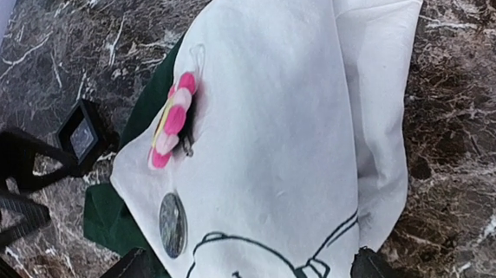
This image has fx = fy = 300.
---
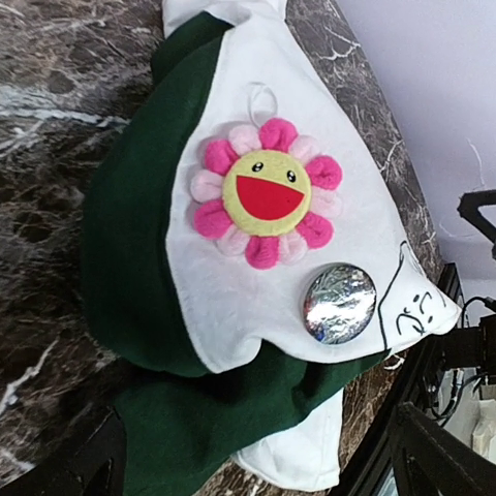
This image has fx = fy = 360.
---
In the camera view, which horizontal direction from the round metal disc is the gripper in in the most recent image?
left

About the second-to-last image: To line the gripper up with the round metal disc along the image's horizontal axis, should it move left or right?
left

